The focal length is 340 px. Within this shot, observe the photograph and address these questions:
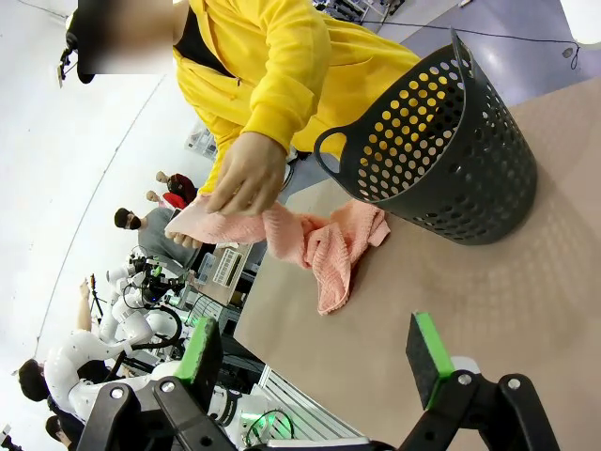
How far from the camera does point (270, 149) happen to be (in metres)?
0.49

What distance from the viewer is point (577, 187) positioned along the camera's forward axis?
34.5 cm

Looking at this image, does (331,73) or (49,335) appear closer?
(331,73)

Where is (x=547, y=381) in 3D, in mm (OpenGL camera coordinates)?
(277, -168, -286)

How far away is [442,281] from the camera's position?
505mm

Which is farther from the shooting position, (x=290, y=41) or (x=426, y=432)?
(x=290, y=41)

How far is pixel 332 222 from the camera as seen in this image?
852 mm

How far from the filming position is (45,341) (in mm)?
3635

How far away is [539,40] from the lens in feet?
5.04

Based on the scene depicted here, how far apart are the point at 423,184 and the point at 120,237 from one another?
4562mm

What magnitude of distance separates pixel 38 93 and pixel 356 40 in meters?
4.89

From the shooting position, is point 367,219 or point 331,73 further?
point 367,219

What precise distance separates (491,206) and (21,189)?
5.05 m

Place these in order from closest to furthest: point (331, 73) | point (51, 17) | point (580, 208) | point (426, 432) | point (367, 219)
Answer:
point (426, 432), point (580, 208), point (331, 73), point (367, 219), point (51, 17)

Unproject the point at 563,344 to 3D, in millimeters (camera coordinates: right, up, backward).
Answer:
(297, -127, -290)

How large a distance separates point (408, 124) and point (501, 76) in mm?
1887

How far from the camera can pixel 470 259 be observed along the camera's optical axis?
0.47 m

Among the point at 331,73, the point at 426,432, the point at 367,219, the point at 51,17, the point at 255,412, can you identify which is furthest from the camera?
the point at 51,17

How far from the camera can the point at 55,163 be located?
3.64 meters

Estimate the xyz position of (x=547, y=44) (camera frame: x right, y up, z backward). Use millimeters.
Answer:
(1515, 1162, -1475)

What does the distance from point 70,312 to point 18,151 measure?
232.3 cm

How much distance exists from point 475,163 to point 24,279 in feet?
16.80

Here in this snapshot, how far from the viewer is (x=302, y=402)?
903 millimetres
